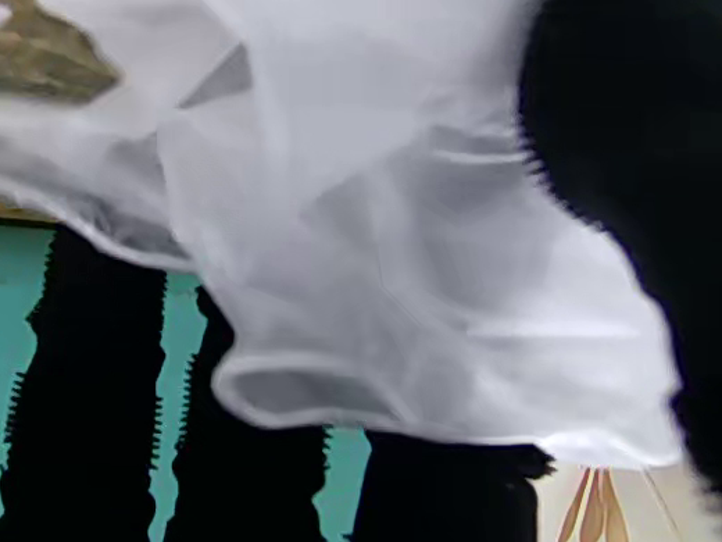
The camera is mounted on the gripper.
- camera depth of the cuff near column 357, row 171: 3.5 inches
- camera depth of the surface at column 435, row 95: 3.4 inches
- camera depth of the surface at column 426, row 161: 3.5 inches
